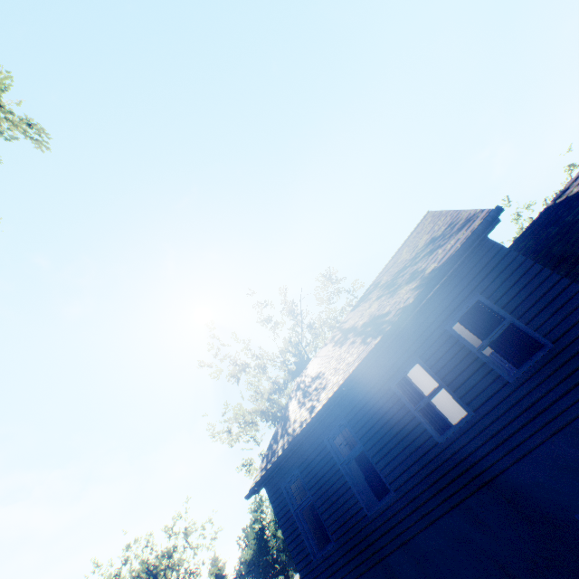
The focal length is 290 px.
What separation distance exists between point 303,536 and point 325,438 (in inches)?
116

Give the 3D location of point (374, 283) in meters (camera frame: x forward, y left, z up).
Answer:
(13.62, -3.98, 0.28)

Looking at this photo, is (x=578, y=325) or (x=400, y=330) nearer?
(x=578, y=325)

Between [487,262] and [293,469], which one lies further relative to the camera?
[293,469]

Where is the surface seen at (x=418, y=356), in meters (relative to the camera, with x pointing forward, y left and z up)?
(7.06, -3.14, -1.64)

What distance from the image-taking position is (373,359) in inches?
304

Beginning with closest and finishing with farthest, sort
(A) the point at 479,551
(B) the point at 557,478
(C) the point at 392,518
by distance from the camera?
1. (B) the point at 557,478
2. (A) the point at 479,551
3. (C) the point at 392,518

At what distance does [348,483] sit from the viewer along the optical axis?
7797 millimetres

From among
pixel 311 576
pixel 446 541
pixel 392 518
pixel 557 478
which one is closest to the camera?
pixel 557 478

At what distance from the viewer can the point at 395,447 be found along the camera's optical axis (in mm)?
7078

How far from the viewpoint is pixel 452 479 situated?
614cm

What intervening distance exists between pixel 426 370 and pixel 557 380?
7.51 feet

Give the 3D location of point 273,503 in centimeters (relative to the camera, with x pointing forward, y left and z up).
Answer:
(956, 52, -707)

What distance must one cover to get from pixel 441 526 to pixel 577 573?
6.82 feet

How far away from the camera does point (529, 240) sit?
949 centimetres

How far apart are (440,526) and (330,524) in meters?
3.10

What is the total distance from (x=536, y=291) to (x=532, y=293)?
0.25ft

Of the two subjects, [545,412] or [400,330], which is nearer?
[545,412]

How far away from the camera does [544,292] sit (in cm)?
559

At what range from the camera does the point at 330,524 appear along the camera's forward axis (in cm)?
797

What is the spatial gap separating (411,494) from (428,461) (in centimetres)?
90

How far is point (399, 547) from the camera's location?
664 cm

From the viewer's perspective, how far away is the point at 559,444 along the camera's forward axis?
5.10m
